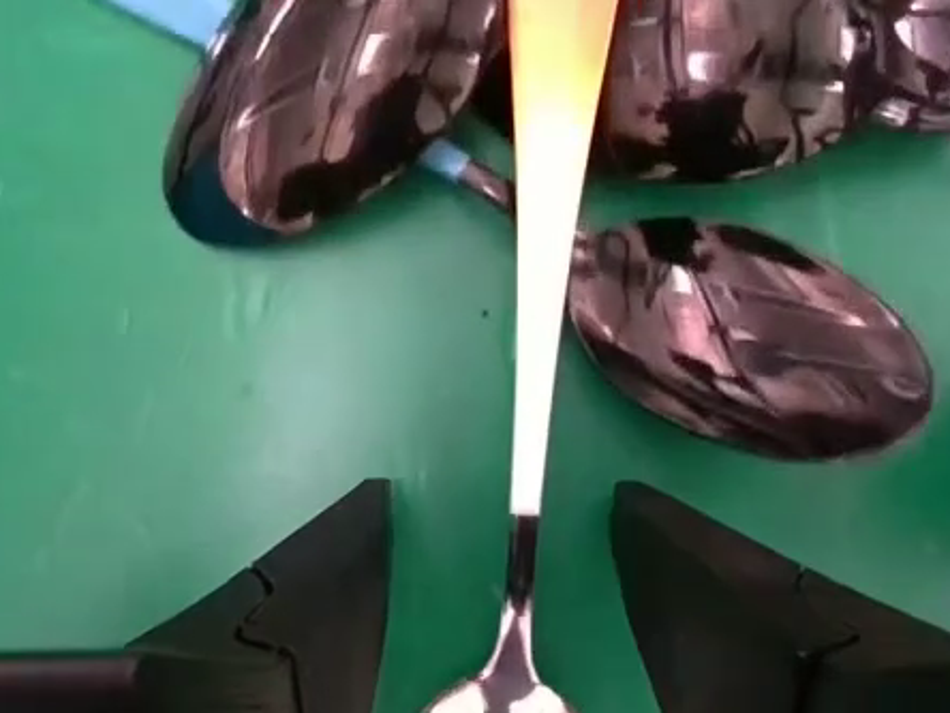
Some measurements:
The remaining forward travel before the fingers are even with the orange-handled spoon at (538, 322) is 0.6 centimetres.
